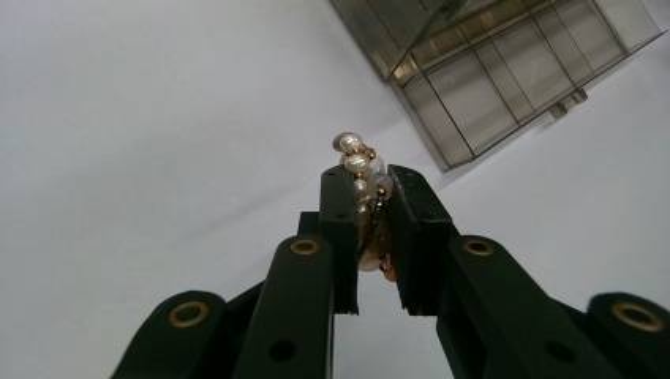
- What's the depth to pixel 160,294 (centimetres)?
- It's 18.3 centimetres away.
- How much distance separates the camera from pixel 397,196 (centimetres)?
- I'd estimate 9.1 centimetres.
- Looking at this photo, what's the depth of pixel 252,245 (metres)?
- Pixel 252,245 sits about 0.198 metres away.
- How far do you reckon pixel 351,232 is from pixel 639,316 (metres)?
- Straight line: 0.054 metres.
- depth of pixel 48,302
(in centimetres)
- Looks like 17.1 centimetres.
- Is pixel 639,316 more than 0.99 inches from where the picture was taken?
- yes
